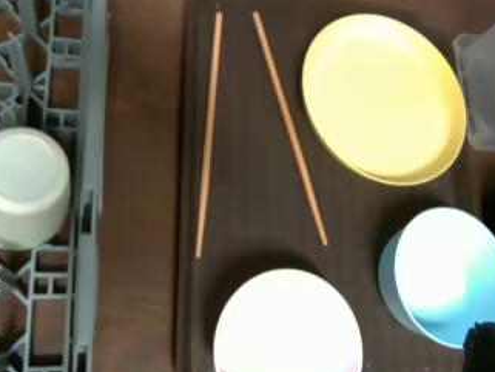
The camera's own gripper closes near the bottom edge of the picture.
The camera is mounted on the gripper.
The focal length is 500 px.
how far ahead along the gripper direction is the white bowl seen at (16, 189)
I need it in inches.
About 7.8 inches

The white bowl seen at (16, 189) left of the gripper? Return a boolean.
True

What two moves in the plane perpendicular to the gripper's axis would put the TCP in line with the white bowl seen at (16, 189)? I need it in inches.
Left: 4.8 inches, then down: 2.6 inches

